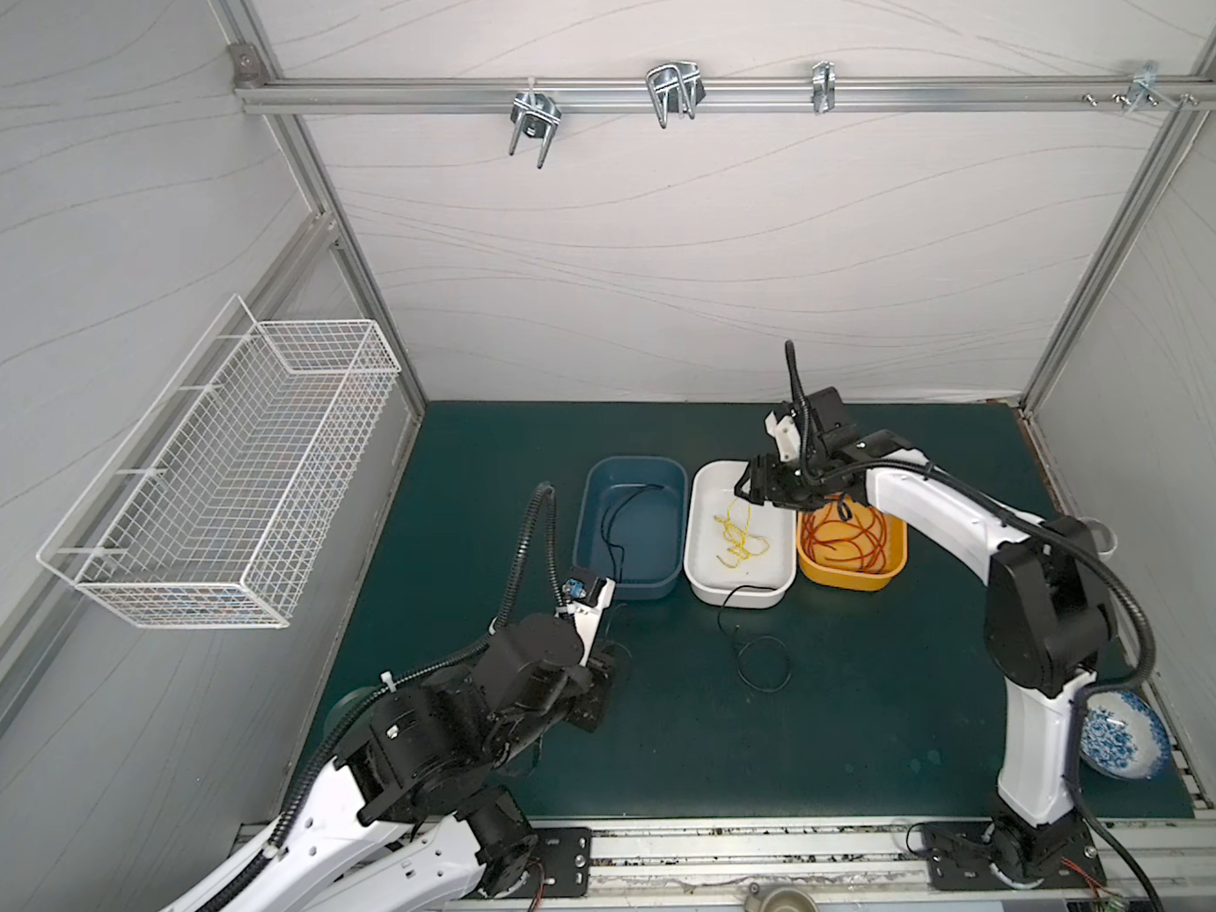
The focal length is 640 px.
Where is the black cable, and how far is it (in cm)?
(650, 484), 110.0 cm
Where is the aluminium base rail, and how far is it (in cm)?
(883, 861), 76.6 cm
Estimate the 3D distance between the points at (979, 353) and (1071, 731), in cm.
77.4
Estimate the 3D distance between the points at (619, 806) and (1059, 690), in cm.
53.0
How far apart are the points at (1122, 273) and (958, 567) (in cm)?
73.5
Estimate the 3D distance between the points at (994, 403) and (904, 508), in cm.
75.7
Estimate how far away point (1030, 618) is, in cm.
52.3
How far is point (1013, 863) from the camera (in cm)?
67.1
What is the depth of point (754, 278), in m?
1.053
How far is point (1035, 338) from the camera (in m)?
1.167
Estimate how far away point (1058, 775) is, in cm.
61.3
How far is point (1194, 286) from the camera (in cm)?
87.2
